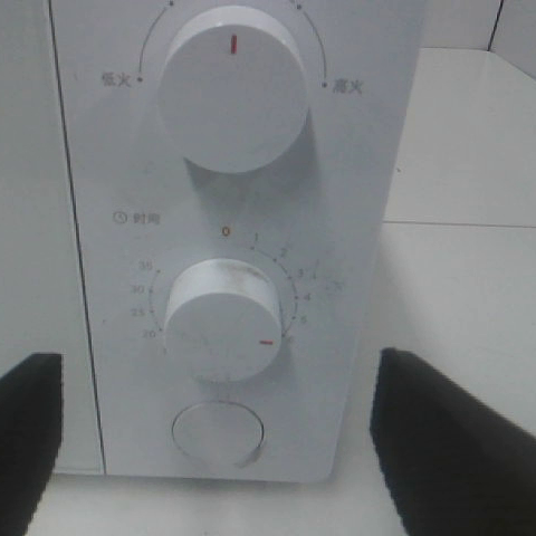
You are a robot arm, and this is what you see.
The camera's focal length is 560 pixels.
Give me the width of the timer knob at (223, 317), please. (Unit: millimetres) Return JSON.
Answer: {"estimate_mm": 36}
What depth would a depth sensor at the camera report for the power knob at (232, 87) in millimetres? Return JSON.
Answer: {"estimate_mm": 136}
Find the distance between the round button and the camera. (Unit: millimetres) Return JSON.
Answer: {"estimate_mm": 224}
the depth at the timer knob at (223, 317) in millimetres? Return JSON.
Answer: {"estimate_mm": 172}
